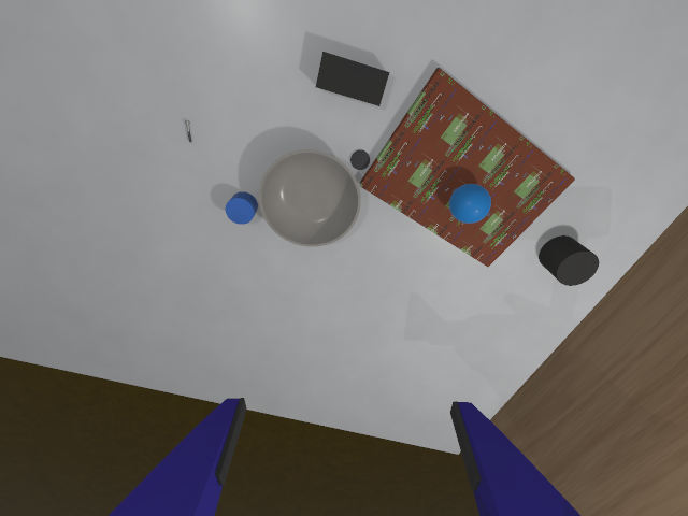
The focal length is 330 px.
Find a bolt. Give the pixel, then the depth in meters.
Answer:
(188, 130), 0.349 meters

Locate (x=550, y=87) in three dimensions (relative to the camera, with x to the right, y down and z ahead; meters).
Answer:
(0.209, -0.172, 0.336)

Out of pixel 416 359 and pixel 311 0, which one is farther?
pixel 416 359

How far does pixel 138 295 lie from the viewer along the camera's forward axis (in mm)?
456

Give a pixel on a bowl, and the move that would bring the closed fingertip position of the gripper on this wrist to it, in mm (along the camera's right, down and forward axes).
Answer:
(310, 198), offset (-41, -123, 266)

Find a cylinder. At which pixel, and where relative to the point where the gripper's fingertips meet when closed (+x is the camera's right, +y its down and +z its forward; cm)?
[241, 208], offset (-11.6, -10.9, 25.2)

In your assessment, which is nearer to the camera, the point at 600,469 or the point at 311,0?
the point at 311,0

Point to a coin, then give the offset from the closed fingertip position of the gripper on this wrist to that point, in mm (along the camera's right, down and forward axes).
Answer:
(360, 159), offset (17, -162, 247)

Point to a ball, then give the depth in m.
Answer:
(470, 203), 0.342 m

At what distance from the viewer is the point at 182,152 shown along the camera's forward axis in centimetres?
36.3

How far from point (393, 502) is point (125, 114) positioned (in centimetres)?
248.2

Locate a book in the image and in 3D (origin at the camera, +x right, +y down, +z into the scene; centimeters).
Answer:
(457, 156), at (12.2, -10.9, 35.8)

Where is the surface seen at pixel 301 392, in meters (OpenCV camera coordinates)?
(-0.071, 0.227, 0.559)

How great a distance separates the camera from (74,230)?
1.337 feet

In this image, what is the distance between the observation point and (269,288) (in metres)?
0.45

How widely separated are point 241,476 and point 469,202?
85.75 inches

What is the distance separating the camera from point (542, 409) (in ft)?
2.11

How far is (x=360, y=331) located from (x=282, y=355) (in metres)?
0.13

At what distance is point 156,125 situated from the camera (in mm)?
349

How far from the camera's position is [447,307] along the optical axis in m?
0.47

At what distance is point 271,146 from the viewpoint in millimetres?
361

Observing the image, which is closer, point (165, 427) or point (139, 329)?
point (139, 329)

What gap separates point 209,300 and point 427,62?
392 mm
